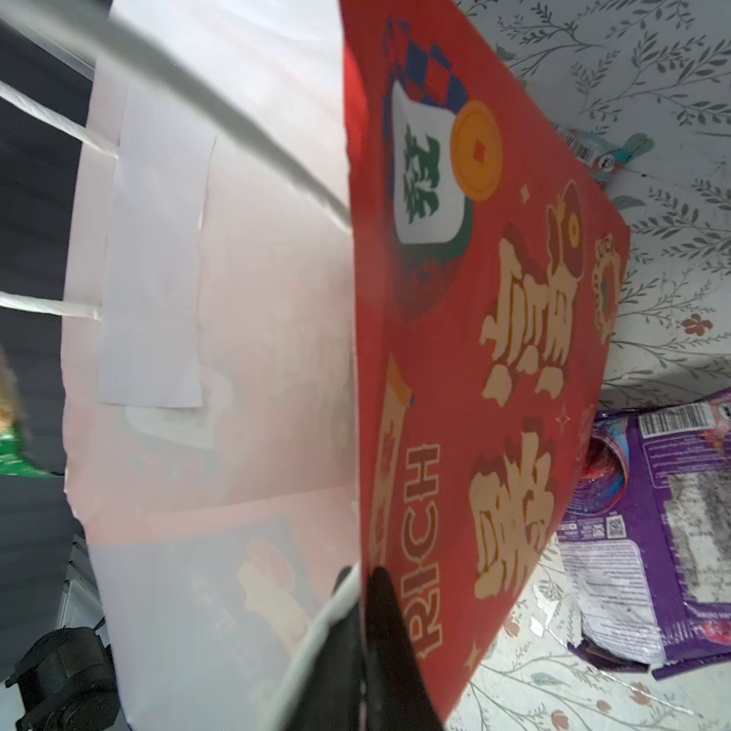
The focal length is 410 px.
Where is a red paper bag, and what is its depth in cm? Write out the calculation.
Location: (490, 232)
Edge pixels: (482, 38), (503, 621)
Apparent size = √((503 - 482)² + (621 - 38)²) = 583 px
Actual size ≈ 12.6 cm
Distance from the camera = focal length × actual size / apparent size = 410 × 12.6 / 583 = 8.9 cm
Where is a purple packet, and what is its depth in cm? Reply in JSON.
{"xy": [673, 534], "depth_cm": 22.7}
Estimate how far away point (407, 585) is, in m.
0.10
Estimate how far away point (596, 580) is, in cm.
25.0
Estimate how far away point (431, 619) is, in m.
0.11
